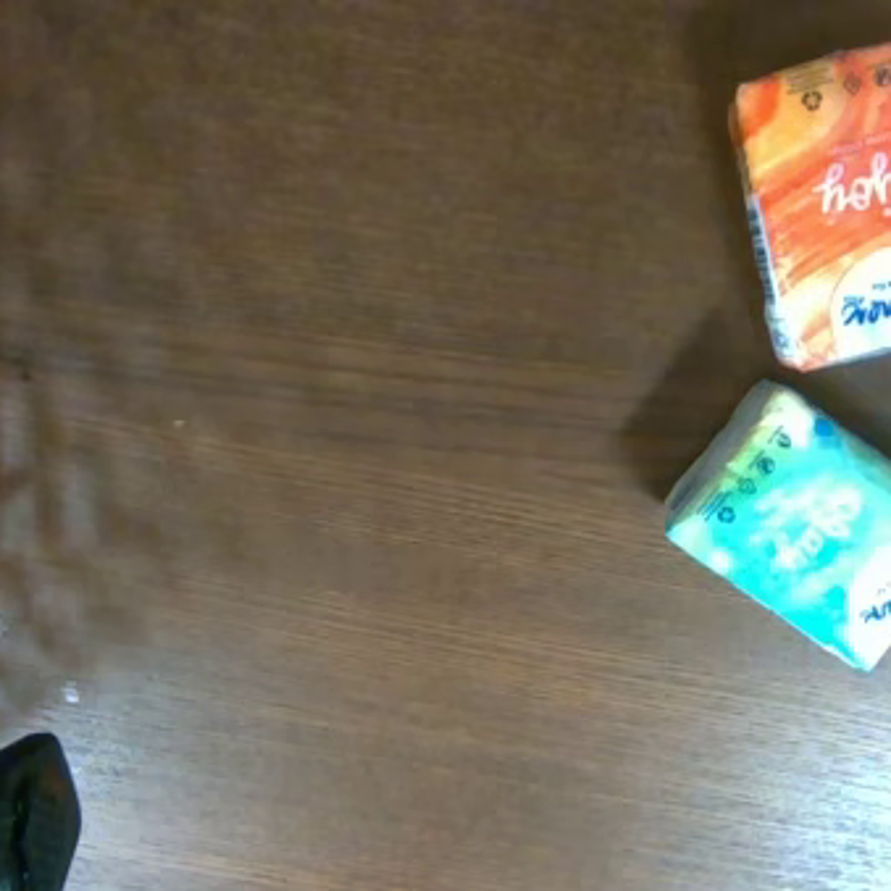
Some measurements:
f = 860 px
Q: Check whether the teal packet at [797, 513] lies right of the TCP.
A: Yep
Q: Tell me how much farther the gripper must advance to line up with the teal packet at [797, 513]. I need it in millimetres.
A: Approximately 136 mm
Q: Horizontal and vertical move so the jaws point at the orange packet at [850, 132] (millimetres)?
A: 87 mm to the right, 56 mm up
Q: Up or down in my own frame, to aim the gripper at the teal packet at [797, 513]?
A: Down
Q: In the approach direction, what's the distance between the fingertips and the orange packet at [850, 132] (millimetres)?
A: Approximately 156 mm
